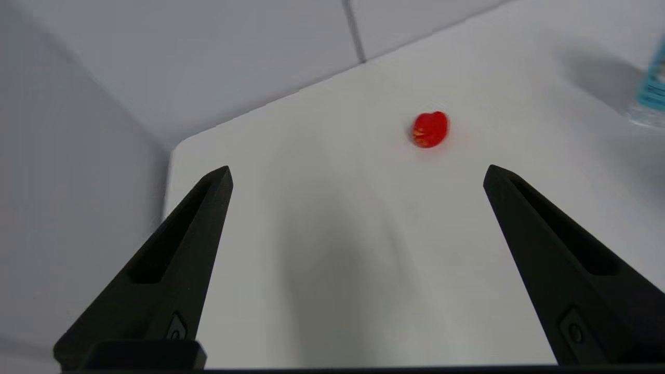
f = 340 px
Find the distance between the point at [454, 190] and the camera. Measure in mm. 374 mm
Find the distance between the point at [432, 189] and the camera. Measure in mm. 383 mm
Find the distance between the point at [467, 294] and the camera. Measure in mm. 308 mm
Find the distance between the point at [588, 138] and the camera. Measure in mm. 361 mm
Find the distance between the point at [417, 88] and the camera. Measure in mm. 489 mm
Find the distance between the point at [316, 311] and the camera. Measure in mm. 342 mm
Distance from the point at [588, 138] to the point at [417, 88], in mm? 223 mm
